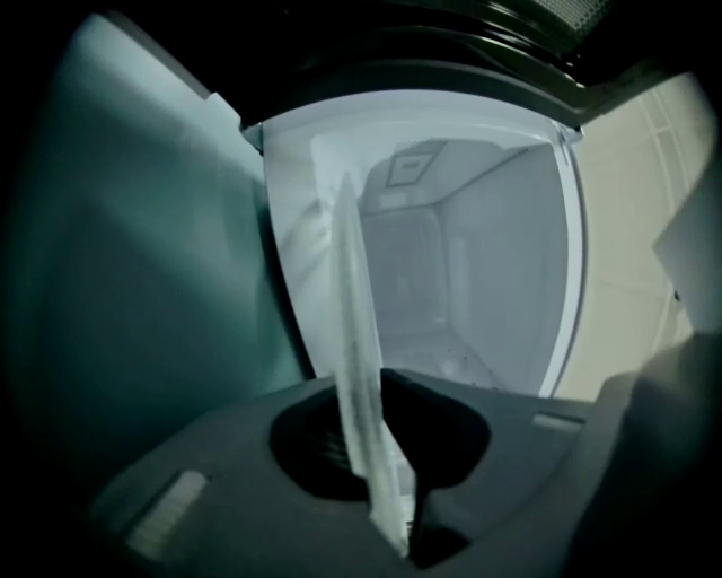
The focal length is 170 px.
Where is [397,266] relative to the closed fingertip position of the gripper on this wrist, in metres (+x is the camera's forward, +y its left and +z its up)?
(0.234, -0.052, 0.093)

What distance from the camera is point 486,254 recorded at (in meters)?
0.206

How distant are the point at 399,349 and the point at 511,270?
25.2cm

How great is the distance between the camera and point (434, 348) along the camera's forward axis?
0.323 m

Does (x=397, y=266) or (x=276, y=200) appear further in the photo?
(x=397, y=266)

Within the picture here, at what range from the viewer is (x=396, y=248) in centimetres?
33.7

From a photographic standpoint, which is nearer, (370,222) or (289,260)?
(289,260)

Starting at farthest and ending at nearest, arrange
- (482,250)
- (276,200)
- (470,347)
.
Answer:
(470,347) → (482,250) → (276,200)

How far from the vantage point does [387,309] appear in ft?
1.179

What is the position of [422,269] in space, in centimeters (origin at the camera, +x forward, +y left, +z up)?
(34.4, -11.3, 3.5)

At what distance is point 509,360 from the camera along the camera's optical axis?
0.182 m

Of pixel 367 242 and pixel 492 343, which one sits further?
pixel 367 242

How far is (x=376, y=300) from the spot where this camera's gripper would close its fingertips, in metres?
0.246

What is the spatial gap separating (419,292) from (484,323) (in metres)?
0.146

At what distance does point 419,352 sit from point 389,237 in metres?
0.239

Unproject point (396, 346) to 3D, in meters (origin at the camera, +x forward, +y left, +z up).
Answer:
(0.350, -0.061, -0.128)

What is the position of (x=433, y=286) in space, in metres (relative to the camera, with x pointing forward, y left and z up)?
(0.350, -0.140, 0.000)

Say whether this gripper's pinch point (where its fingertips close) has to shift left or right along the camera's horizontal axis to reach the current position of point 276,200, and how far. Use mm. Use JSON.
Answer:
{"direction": "left", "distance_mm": 66}

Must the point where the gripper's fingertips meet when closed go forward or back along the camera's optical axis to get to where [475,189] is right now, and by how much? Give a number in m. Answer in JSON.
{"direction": "forward", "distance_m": 0.076}

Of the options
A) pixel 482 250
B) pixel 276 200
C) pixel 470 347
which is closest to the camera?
pixel 276 200

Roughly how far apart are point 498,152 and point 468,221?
11.9 cm

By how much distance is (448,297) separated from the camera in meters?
0.351

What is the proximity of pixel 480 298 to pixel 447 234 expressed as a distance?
134 mm

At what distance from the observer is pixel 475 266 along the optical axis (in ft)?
0.785

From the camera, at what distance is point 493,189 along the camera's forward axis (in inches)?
6.09

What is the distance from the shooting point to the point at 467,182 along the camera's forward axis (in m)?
0.194

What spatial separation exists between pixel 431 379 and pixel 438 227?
314mm
